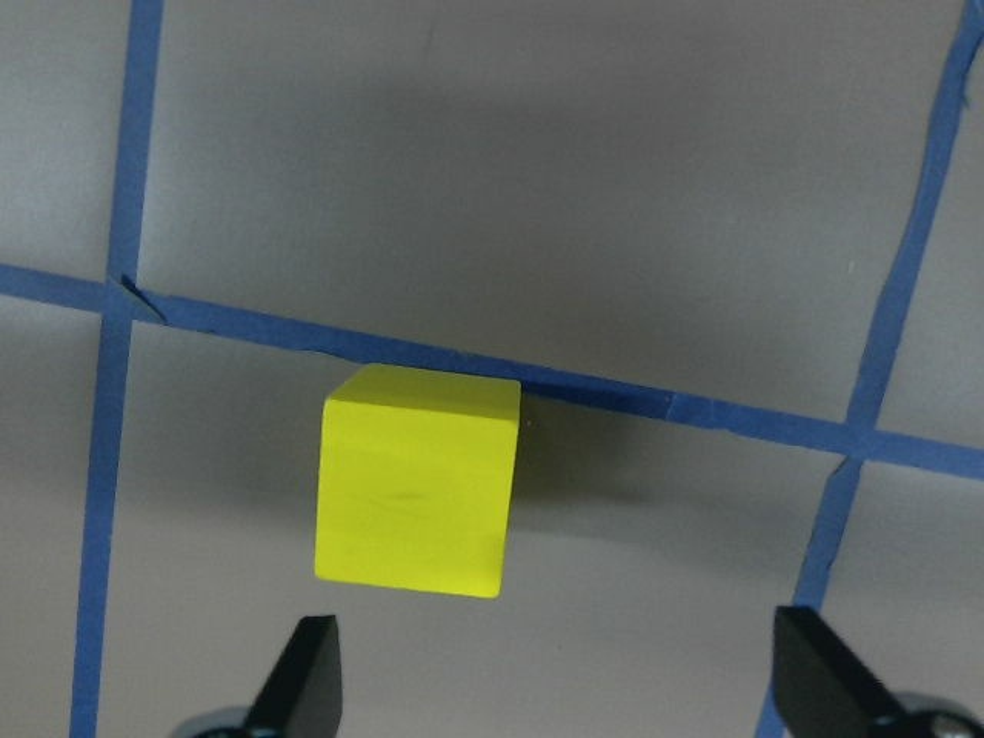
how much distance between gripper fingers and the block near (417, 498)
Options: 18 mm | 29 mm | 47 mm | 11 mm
47 mm
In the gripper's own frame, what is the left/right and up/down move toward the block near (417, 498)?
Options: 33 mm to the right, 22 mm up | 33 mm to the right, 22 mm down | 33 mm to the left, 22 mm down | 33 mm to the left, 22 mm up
33 mm to the left, 22 mm up
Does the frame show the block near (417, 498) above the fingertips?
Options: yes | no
yes
